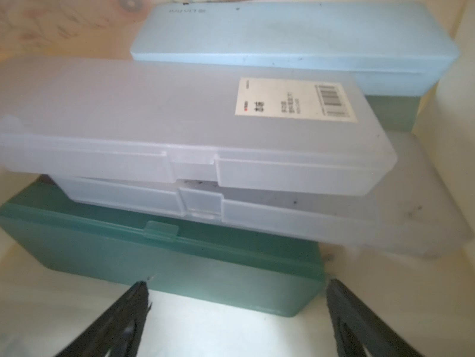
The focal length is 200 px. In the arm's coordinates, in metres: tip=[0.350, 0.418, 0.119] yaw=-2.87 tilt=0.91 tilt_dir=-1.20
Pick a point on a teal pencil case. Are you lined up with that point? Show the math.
Teal pencil case: pixel (172, 260)
Where the gripper would land if lowered straight down: (245, 289)
Gap right in the image ≈ -0.044 m
Gap up in the image ≈ 0.014 m
Image right, in the arm's axes = (cos(yaw), sin(yaw)) = (cos(-2.87), sin(-2.87)) = (-0.963, -0.268)
Image up, in the arm's axes = (-sin(yaw), cos(yaw)) = (0.268, -0.963)
Move = gap right × image right + gap up × image up = -0.044 × (-0.963, -0.268) + 0.014 × (0.268, -0.963) = (0.046, -0.002) m
Target = tip + move = (0.350, 0.418) + (0.046, -0.002) = (0.396, 0.416) m
Length of the move = √(0.046² + (-0.002)²) = 0.046 m
Lined up (within 0.02 m)? 0.046 ≥ 0.02, so no
